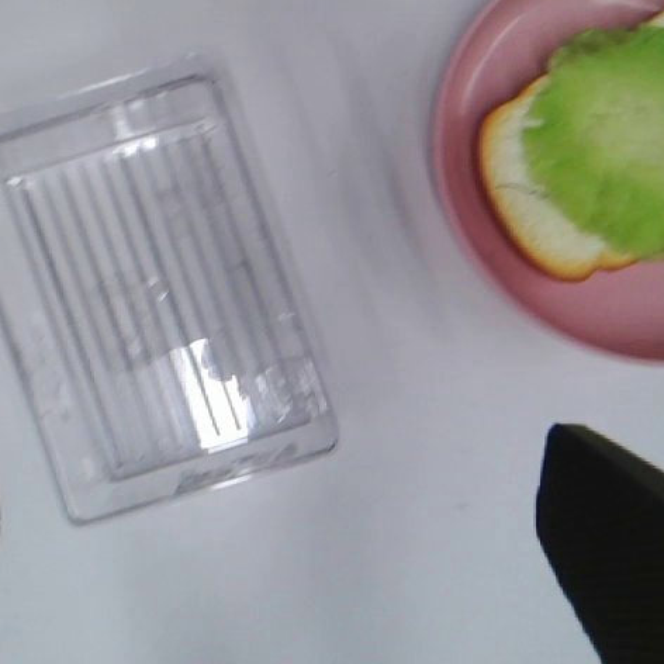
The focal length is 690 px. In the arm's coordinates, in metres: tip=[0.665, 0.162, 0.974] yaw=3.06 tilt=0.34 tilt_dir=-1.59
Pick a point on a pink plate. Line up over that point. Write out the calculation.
Pink plate: pixel (646, 311)
Going straight down, the gripper lands at: (268, 345)
Gap right in the image ~ 0.191 m
Gap up in the image ~ 0.022 m
Image right, in the arm's axes = (cos(yaw), sin(yaw)) = (cos(3.06), sin(3.06)) = (-0.997, 0.082)
Image up, in the arm's axes = (-sin(yaw), cos(yaw)) = (-0.082, -0.997)
Move = gap right * image right + gap up * image up = 0.191 * (-0.997, 0.082) + 0.022 * (-0.082, -0.997) = (-0.192, -0.006) m
Goal = tip + move = (0.665, 0.162) + (-0.192, -0.006) = (0.473, 0.156) m
Length of the move = sqrt((-0.192)**2 + (-0.006)**2) = 0.192 m
Lined up already (within 0.02 m)? 0.192 >= 0.02, so no
